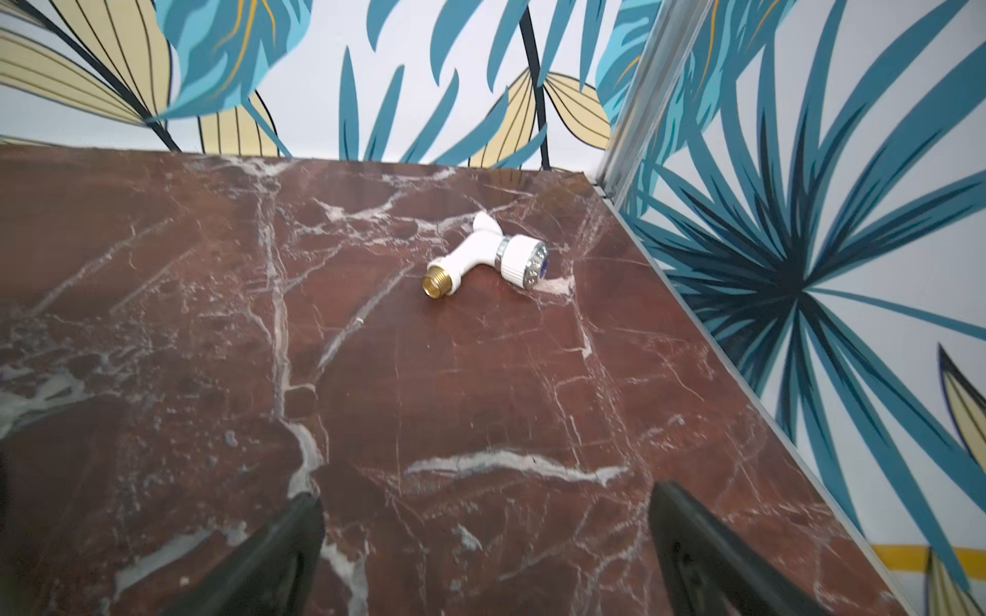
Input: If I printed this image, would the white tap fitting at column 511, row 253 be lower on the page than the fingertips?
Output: No.
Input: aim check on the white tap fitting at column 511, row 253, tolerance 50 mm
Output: Yes.
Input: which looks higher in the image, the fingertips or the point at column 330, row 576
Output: The fingertips.
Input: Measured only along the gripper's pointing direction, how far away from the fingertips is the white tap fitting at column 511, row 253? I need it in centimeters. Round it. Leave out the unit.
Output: 20
